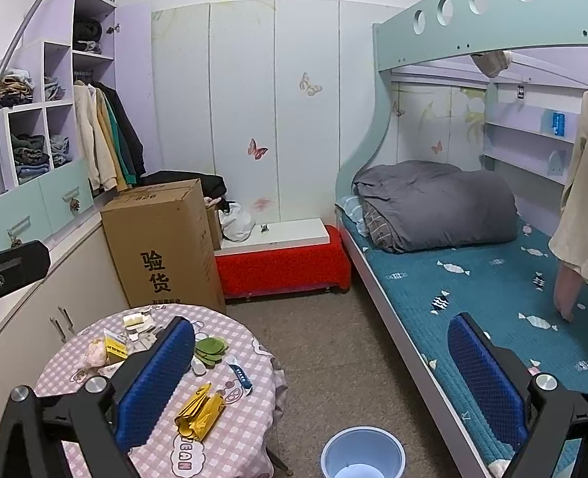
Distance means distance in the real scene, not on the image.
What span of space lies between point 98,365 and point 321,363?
1.127 m

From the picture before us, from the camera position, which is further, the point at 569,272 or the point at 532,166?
the point at 532,166

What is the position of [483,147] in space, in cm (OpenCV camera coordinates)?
(140.2, -68.3, 196.6)

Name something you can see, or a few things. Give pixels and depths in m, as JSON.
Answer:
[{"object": "yellow wrapper", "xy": [204, 416], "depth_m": 0.431}, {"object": "small tube", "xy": [238, 374], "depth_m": 0.552}, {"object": "pink checked cloth", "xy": [167, 471], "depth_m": 0.362}, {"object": "light blue bucket", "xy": [363, 466], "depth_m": 0.879}]

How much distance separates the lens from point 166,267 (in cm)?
137.3

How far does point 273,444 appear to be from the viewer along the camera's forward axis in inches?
41.30

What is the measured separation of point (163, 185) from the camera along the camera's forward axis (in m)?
1.462

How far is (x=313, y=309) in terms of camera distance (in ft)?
6.017

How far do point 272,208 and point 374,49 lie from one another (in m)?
1.233

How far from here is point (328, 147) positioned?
1.928 m

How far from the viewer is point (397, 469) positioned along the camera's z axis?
0.711m

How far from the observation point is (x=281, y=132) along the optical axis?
1864mm

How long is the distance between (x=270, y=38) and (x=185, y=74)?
555mm

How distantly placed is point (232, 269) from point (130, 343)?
1151 millimetres

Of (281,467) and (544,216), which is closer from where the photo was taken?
(281,467)

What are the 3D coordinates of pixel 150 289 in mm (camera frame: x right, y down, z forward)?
(-706, 248, 1414)

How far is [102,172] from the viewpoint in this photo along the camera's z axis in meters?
1.318
